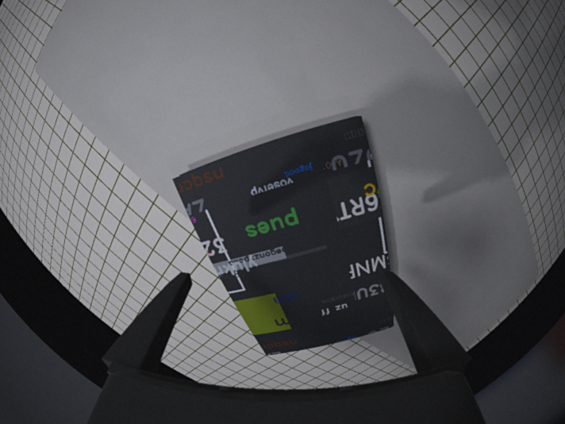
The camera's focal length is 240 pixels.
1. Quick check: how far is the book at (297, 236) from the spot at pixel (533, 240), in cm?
29.2 cm
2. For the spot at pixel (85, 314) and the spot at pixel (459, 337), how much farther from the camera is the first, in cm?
138.0 cm
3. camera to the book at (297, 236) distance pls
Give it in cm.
16.7 cm
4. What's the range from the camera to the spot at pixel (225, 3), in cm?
12.0 cm
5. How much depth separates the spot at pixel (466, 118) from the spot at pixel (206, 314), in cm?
7.8 cm
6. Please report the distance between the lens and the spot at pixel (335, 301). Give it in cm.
18.8 cm
